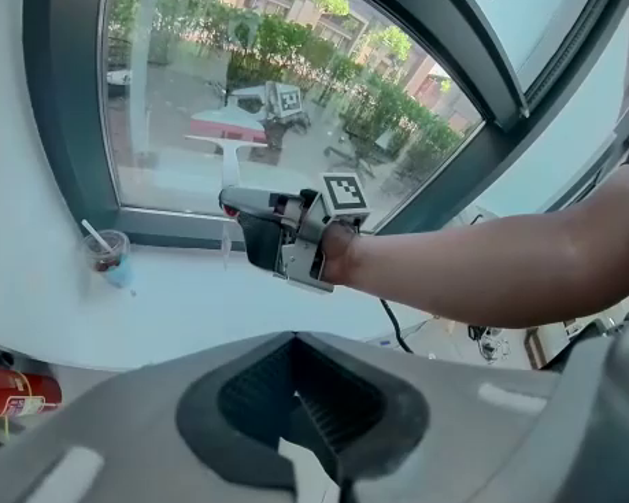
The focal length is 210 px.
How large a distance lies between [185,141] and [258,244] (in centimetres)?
30.2

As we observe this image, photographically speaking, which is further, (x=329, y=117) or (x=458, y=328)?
(x=458, y=328)

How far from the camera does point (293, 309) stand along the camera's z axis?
56.1cm

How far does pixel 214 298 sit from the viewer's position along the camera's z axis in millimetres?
471

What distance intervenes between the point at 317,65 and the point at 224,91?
184 mm

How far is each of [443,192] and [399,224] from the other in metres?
0.201

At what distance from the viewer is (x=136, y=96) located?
0.231 m

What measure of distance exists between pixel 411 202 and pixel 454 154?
0.719 ft

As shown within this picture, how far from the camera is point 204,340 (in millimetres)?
414

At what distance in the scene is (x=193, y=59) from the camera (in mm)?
225

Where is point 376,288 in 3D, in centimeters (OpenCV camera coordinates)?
(7.1, 4.3, 23.6)

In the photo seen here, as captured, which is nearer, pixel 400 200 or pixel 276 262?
pixel 276 262

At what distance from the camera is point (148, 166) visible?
1.177ft

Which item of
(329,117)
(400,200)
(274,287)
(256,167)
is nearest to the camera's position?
(329,117)

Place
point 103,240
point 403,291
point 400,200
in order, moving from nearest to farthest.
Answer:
point 403,291, point 103,240, point 400,200

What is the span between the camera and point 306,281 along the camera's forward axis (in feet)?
0.794

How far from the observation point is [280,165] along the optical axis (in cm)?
48.4

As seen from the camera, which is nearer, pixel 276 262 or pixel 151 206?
pixel 276 262

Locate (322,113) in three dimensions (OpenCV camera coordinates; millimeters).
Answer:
(23, -300, 392)

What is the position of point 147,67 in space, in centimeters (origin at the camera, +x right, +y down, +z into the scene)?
(-27.6, -30.5, 20.1)

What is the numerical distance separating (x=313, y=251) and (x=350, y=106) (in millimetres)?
359

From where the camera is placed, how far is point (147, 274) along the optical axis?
41.1 centimetres

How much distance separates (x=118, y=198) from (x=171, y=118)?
0.852 feet
